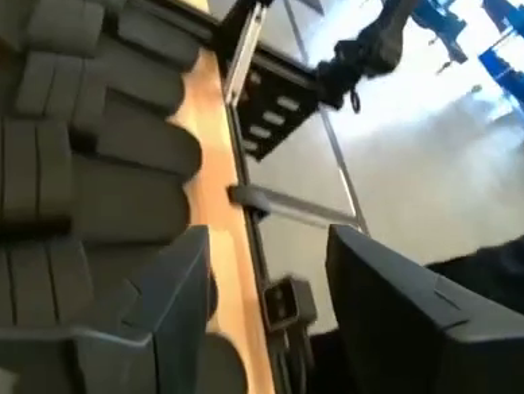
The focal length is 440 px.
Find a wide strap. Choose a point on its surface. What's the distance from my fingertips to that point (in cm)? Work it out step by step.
Where the fingertips would meet: pixel (272, 245), depth ≈ 11.0 cm
Wide strap: pixel (65, 23), depth ≈ 45.4 cm
Ahead = object depth - fingertip depth = 45.4 - 11.0 = 34.4 cm
Right of the fingertips ≈ -18.4 cm
Down from the fingertips ≈ -17.1 cm
Total distance = sqrt(ahead^2 + right^2 + down^2) = sqrt(34.4^2 + (-18.4)^2 + (-17.1)^2) = 42.6 cm
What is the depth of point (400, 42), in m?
0.75
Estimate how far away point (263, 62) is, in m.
0.75
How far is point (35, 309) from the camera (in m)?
0.27
